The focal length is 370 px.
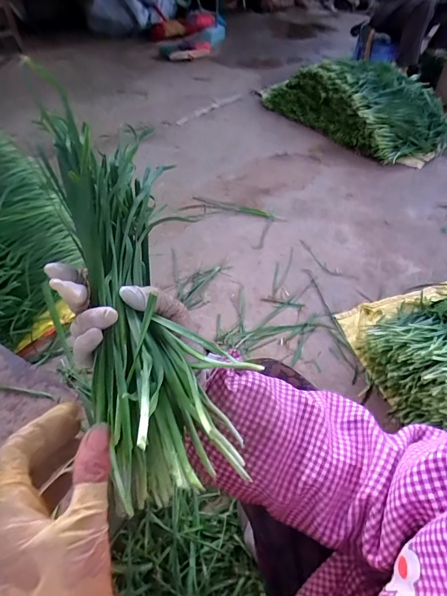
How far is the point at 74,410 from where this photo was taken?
0.263m

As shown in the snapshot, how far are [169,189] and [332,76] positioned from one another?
875 mm

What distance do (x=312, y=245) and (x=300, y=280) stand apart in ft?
0.497

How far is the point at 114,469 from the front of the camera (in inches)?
9.85

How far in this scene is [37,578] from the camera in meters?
0.188

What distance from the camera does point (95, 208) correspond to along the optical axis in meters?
0.318

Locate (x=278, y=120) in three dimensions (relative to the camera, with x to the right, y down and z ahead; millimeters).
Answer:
(257, -831, 1749)

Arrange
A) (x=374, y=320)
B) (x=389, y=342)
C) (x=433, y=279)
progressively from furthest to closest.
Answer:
(x=433, y=279)
(x=374, y=320)
(x=389, y=342)

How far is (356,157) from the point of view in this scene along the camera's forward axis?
1.631 m

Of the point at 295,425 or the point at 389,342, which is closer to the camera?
the point at 295,425

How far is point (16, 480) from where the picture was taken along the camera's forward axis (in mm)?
217

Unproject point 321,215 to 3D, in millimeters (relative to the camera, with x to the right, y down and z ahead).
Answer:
(339, -286, 1288)

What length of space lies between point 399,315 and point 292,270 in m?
0.315

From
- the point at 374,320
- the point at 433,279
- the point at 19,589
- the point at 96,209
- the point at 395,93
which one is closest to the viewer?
the point at 19,589

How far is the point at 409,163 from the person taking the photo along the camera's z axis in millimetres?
1667

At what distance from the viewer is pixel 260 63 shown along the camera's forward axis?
2.301 meters

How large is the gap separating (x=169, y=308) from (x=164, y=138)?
1346 millimetres

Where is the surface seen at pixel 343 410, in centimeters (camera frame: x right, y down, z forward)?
(12.0, 11.3, 37.3)

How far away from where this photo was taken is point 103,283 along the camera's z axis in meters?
0.301

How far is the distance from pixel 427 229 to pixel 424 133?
0.713 m

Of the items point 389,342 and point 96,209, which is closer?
point 96,209

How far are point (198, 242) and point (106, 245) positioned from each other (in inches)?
31.97

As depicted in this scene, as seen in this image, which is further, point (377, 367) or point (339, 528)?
point (377, 367)
